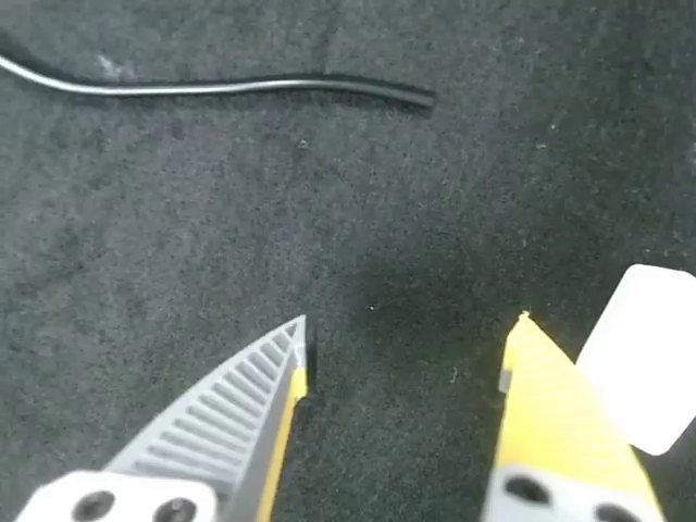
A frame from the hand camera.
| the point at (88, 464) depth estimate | 16 cm |
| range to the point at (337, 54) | 14 cm |
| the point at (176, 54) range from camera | 14 cm |
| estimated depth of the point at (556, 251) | 15 cm |
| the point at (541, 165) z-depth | 15 cm |
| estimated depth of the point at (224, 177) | 14 cm |
